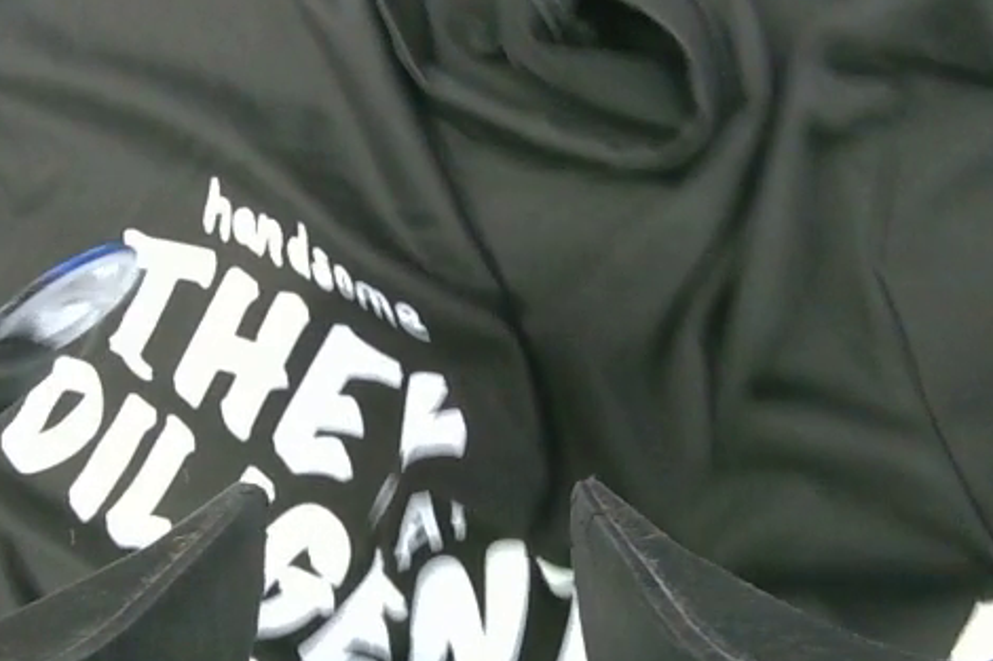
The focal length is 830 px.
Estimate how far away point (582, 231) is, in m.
0.219
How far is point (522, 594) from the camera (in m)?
0.232
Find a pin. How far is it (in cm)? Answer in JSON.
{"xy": [85, 288], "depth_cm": 18.7}
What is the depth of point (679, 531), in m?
0.217
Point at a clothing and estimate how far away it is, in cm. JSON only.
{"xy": [681, 214], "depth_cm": 19.4}
